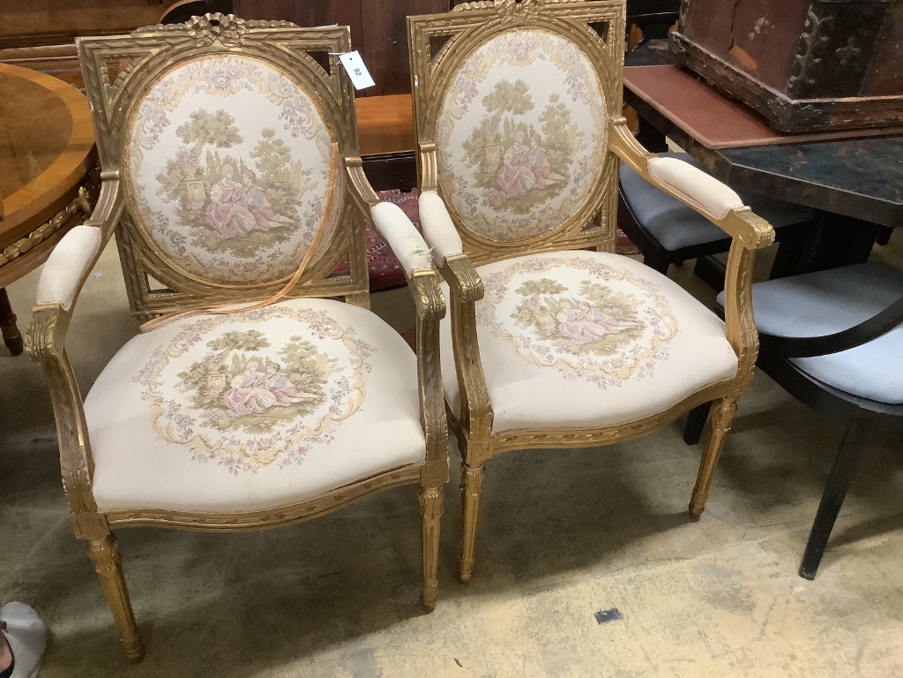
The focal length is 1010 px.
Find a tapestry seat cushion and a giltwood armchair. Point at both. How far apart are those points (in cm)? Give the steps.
Tapestry seat cushion: at (253, 410), depth: about 168.1 cm
Giltwood armchair: at (219, 240), depth: about 186.0 cm
Difference in the image plane: about 31.7 cm
Depth difference = 186.0 - 168.1 = 17.9 cm
Distance = sqrt(difference in the image plane^2 + depth difference^2) = sqrt(31.7^2 + 17.9^2) = 36.4 cm
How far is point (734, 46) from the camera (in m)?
2.07
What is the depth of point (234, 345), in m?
1.81
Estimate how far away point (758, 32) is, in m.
1.98
